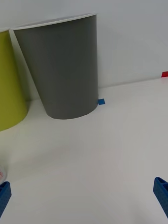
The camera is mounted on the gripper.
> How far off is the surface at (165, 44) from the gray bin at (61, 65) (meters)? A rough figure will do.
0.37 metres
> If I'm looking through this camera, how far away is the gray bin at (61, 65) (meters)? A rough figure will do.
0.43 metres
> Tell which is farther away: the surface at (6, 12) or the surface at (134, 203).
The surface at (6, 12)
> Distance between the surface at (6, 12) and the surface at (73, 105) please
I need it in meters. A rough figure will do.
0.31 metres
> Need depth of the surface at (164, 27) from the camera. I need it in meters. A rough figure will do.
0.59 metres
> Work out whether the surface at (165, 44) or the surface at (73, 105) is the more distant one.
The surface at (165, 44)
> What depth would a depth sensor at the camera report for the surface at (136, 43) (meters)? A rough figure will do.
0.61 metres
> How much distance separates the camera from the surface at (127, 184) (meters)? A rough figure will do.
0.30 metres
